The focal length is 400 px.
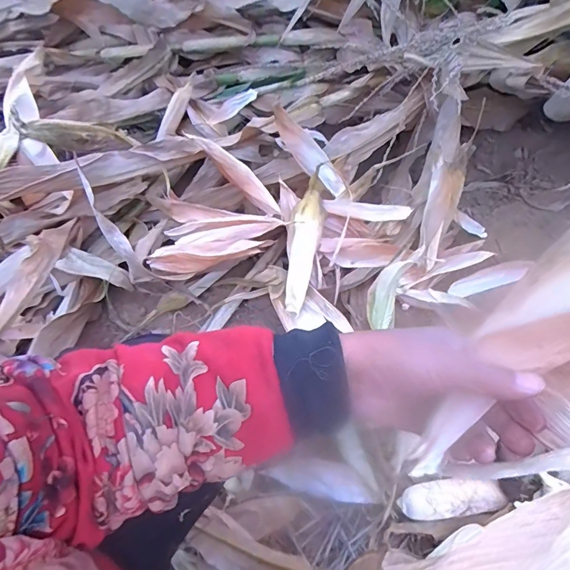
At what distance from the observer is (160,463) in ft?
0.813

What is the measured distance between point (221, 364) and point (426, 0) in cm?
89.4

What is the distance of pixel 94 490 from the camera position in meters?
0.239

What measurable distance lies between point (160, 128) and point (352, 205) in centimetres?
49.0

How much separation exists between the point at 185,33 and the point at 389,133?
0.526 meters

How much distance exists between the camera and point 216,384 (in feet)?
0.839

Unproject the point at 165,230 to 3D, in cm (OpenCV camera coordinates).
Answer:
(-22.0, -10.0, 73.1)

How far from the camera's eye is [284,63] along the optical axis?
2.942ft

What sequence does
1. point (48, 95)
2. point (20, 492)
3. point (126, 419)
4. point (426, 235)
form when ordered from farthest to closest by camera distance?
point (48, 95) > point (426, 235) > point (126, 419) > point (20, 492)

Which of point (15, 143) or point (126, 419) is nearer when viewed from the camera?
point (126, 419)

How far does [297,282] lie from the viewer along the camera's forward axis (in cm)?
68.5

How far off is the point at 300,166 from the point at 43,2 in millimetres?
769

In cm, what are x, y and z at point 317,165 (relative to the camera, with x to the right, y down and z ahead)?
(5.7, -21.1, 70.5)

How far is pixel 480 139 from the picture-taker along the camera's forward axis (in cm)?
97.5

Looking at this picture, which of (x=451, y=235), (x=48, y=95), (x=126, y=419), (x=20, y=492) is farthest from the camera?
(x=48, y=95)

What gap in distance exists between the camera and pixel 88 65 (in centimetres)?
92.6

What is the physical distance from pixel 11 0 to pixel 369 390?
1162mm

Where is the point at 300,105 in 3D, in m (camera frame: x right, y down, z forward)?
(0.031, -0.360, 0.795)

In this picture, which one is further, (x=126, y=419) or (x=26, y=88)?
(x=26, y=88)

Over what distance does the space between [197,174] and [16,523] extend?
754 mm

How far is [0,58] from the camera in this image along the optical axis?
1.001 metres

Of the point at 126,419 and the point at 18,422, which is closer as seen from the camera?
the point at 18,422

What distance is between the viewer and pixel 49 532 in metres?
0.227
